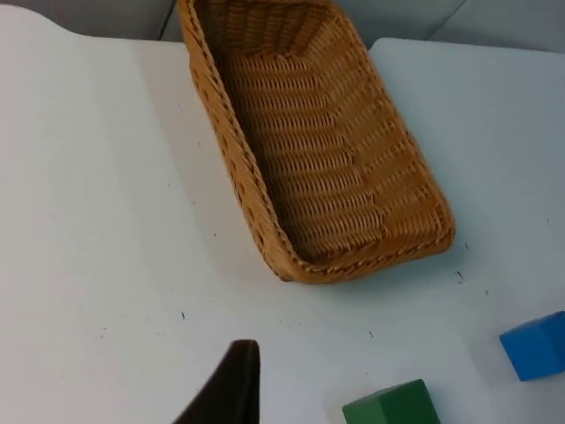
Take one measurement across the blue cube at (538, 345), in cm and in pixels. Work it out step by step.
Actual size ≈ 5.4 cm
Edges: (530, 321), (548, 375)
Size in the image = √((548 - 530)² + (375 - 321)²) = 57 px
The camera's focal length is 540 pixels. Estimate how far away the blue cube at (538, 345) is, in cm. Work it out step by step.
Depth = focal length · actual size / size in the image = 540 · 5.4 / 57 = 51.2 cm
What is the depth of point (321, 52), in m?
0.599
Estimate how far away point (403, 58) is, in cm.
71.8
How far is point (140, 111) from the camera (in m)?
0.487
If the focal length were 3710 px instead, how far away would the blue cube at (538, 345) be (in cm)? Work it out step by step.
Depth = focal length · actual size / size in the image = 3710 · 5.4 / 57 = 351.5 cm
